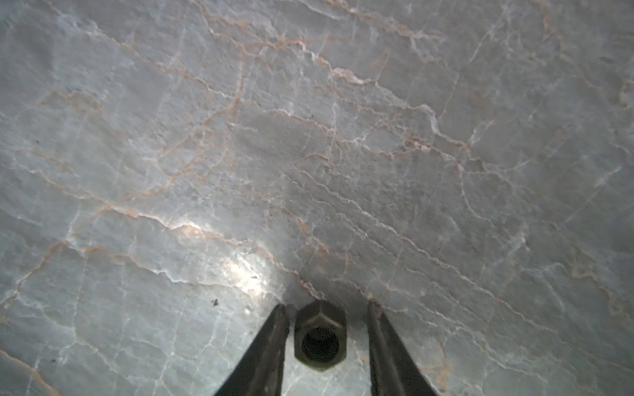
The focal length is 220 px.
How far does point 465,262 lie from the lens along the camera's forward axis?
94 millimetres

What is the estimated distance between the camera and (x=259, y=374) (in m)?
0.06

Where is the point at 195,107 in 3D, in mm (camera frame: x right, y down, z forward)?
(-50, -32, 89)

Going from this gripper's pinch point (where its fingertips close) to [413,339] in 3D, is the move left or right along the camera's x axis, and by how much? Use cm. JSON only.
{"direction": "right", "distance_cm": 3.5}

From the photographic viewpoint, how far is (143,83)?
8.8 centimetres

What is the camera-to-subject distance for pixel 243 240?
0.309 ft

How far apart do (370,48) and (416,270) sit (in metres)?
0.09

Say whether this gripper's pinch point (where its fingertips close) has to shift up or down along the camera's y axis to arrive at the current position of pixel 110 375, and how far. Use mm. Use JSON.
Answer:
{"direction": "down", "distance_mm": 27}

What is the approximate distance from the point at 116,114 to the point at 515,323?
186 mm

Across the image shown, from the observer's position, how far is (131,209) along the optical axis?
0.09 meters

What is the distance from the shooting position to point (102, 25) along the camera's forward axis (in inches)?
3.38

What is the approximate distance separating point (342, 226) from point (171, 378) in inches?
4.01

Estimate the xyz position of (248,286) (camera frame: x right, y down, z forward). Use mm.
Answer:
(-31, 38, 96)

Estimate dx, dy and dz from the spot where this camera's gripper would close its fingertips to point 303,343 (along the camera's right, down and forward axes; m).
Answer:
(-0.012, 0.003, -0.008)

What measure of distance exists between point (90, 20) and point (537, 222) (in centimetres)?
19.2

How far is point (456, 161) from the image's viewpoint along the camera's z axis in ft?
0.29

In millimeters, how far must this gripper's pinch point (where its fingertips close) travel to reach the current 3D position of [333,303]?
7

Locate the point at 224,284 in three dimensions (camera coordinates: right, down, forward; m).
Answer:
(-0.042, 0.037, 0.096)

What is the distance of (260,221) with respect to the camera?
0.09m

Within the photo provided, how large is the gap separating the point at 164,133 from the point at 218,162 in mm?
24

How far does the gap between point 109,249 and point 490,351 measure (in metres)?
0.17

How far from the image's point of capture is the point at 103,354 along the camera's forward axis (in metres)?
0.10
